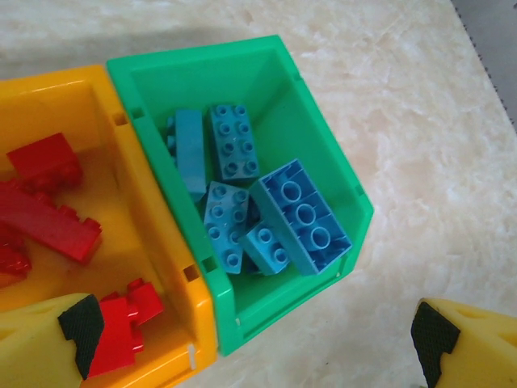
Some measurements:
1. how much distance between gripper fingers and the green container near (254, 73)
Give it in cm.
18.9
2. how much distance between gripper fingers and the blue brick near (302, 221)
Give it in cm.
9.8
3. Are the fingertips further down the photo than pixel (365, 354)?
no
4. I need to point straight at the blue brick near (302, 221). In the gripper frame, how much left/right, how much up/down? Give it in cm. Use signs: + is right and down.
[2.7, 2.3]
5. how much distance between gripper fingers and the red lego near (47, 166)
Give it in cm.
16.4
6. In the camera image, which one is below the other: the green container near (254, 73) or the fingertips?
the fingertips
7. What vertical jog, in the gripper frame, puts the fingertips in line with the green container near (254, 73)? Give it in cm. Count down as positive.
-5.1
